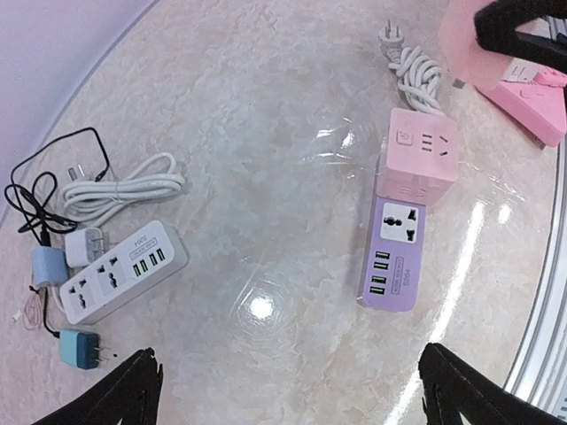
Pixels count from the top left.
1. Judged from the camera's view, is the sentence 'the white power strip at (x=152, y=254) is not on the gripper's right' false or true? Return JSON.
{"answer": "true"}
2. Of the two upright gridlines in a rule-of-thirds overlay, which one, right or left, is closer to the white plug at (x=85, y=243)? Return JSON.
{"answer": "left"}
